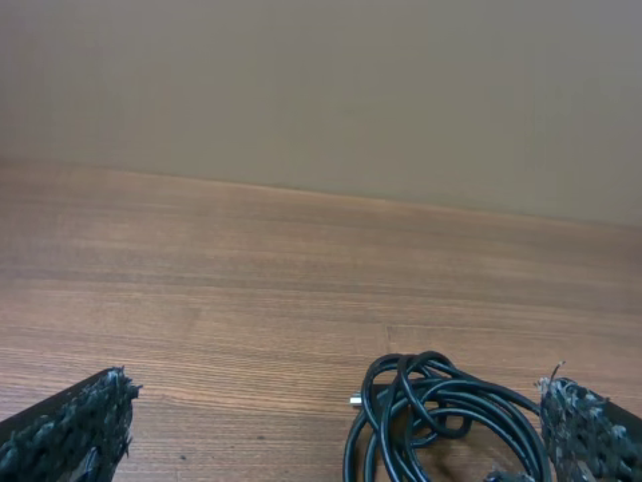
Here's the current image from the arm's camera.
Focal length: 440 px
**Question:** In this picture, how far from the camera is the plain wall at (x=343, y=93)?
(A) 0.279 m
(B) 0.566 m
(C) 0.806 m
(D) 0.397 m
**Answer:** B

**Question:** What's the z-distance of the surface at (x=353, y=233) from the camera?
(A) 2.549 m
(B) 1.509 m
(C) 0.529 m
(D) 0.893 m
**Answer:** C

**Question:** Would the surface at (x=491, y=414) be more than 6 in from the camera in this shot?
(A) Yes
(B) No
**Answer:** A

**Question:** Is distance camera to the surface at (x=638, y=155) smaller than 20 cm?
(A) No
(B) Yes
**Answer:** A

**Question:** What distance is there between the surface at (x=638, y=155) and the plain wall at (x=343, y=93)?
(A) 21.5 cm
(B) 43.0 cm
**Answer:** B

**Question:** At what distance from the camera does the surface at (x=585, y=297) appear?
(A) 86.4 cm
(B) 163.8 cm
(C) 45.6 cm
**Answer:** C

